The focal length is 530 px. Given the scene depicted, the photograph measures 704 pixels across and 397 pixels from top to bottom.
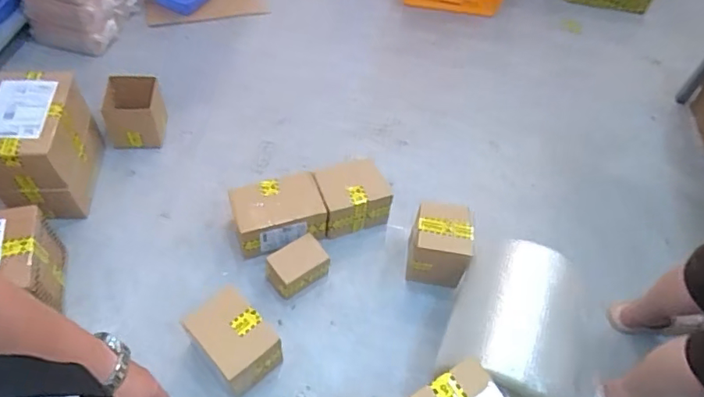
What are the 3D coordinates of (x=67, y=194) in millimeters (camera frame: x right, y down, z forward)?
(-789, -12, 1467)

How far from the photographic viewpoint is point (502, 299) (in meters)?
1.298

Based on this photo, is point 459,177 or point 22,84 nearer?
point 22,84

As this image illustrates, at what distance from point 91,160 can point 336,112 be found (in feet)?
2.663

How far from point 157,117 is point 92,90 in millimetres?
494

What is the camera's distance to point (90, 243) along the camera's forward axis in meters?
1.506

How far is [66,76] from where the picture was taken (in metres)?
1.463

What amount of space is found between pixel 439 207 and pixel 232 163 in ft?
2.365

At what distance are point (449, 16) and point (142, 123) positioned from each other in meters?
1.366

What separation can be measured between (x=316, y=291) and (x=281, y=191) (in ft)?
0.980

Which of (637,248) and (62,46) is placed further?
(62,46)

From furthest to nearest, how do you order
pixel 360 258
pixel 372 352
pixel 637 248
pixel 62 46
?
1. pixel 62 46
2. pixel 637 248
3. pixel 360 258
4. pixel 372 352

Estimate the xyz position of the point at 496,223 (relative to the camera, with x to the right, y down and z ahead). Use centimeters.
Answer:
(46.6, 7.9, 170.3)

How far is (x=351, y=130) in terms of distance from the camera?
1.868 meters

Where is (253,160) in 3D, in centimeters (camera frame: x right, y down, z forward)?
(-32.9, -12.6, 176.2)

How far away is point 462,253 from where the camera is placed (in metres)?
1.395

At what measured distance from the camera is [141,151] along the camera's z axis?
1.671 metres

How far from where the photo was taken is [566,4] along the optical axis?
7.718ft

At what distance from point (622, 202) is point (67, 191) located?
5.703 feet

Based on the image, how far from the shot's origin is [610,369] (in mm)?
1382

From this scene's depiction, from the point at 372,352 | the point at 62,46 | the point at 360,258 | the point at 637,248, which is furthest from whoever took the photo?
the point at 62,46

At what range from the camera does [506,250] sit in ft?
4.455

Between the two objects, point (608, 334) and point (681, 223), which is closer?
point (608, 334)
